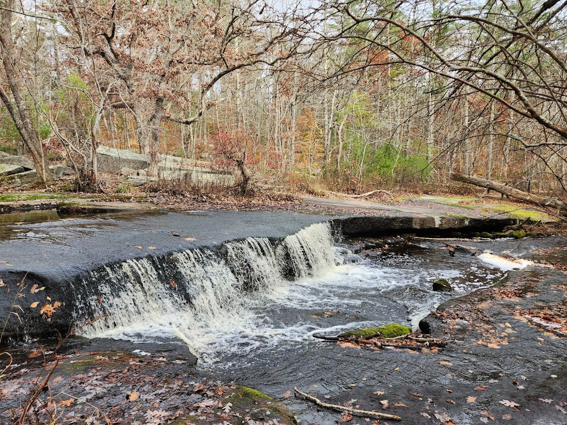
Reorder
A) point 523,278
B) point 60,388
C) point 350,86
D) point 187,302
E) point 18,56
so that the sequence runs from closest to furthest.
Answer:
point 60,388, point 350,86, point 187,302, point 523,278, point 18,56

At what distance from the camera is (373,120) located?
69.3ft

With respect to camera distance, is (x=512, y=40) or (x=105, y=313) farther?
(x=105, y=313)

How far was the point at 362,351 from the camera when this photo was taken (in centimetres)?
468

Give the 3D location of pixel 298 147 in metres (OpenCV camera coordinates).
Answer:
(1.35, -5.88, 31.81)

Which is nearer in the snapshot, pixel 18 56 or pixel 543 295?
pixel 543 295

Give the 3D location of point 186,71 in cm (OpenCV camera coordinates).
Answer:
(-441, -641, 1605)

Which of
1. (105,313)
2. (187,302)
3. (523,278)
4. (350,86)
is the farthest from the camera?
(523,278)

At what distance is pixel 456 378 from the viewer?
3.96m

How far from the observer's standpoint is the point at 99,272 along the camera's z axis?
526 cm

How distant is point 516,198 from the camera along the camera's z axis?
4.39 meters

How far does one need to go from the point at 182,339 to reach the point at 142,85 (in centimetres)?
1359

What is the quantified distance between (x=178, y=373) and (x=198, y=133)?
33888mm

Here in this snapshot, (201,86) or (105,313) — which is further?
(201,86)

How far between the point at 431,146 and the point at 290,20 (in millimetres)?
21100

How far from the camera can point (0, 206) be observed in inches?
369

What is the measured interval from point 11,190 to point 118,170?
4933 mm

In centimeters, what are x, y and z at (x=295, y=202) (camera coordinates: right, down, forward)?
(49, -42, 1412)

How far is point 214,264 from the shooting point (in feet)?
22.3

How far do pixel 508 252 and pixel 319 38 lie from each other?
9.91 meters

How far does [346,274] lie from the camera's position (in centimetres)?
875

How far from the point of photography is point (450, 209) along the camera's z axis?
1437 cm

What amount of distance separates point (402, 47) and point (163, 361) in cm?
440
